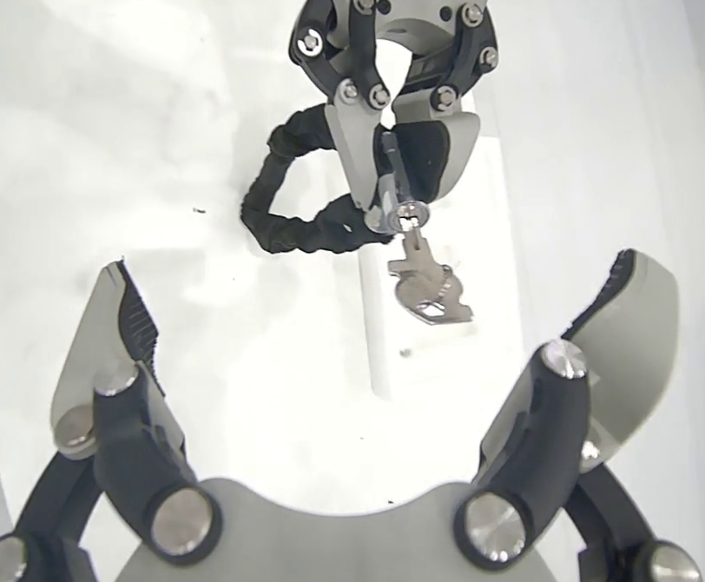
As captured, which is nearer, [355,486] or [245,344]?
[245,344]

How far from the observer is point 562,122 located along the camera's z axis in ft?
4.93

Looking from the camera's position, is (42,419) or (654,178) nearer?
(42,419)

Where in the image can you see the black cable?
[283, 234]

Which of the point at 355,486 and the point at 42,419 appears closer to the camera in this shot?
the point at 42,419

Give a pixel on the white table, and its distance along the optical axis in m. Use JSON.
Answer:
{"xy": [70, 142], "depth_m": 0.370}

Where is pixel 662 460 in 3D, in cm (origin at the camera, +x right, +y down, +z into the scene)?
(132.8, 73.7, 179.7)

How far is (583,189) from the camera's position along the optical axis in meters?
1.56

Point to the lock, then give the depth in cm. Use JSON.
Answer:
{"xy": [405, 216], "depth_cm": 17.7}

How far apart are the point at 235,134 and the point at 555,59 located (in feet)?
5.13

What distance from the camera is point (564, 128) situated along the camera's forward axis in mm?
1507

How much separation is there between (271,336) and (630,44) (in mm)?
2153

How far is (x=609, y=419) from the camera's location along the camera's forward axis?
0.280 ft

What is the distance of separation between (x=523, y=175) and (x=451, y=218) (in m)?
1.07

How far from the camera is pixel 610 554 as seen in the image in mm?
80

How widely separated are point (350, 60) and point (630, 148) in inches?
79.28

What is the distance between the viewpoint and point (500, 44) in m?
1.36

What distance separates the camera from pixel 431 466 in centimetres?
56.1

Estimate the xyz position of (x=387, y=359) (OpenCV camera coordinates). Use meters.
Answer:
(0.038, 0.078, 0.493)

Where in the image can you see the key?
(433, 294)

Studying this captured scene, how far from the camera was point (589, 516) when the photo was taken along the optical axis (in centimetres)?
8.6
